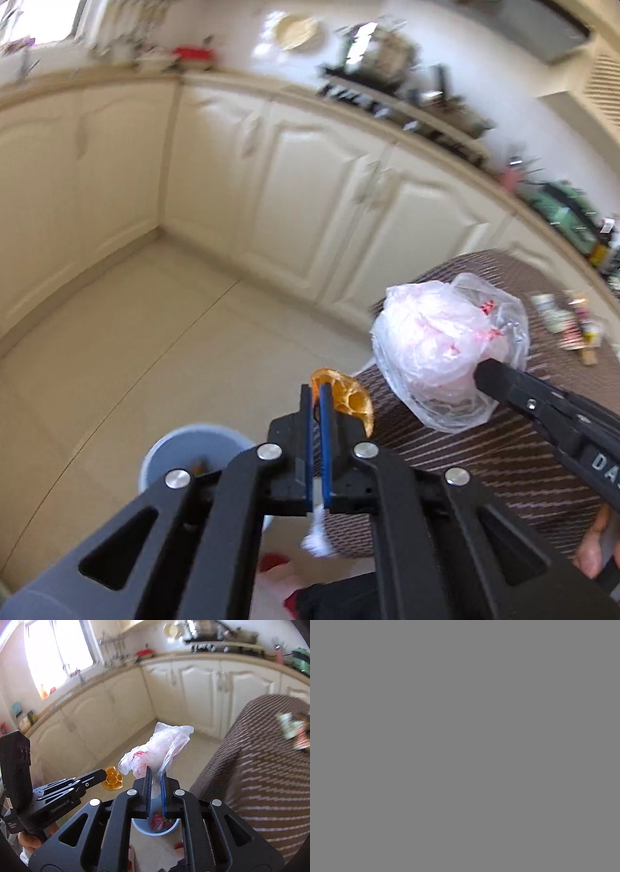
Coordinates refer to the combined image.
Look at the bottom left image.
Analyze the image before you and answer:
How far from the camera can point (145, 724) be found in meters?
1.41

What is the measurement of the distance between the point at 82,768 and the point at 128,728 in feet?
2.10

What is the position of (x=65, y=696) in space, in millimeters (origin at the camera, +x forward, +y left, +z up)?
(1030, 1045, 497)

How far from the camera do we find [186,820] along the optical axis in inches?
2.14

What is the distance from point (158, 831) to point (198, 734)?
94.8 centimetres

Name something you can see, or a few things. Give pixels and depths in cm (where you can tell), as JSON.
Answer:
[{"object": "desk", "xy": [262, 775]}, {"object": "blue-grey bin", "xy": [170, 829], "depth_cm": 41.6}, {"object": "crumpled clear plastic bag", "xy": [155, 748]}]

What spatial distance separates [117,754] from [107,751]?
0.14 m

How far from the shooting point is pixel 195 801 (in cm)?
7.0

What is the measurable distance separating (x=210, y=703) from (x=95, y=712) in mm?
958

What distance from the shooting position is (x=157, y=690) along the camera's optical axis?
45.50 inches

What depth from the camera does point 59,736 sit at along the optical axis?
766mm

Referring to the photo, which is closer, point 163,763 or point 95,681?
point 163,763

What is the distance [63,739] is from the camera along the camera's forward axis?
2.603 ft

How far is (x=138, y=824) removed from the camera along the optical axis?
0.49 metres

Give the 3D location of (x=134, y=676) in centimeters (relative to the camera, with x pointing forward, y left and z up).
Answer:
(108.6, 22.0, 63.4)

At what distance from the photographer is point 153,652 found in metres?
1.46

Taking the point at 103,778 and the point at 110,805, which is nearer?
the point at 110,805
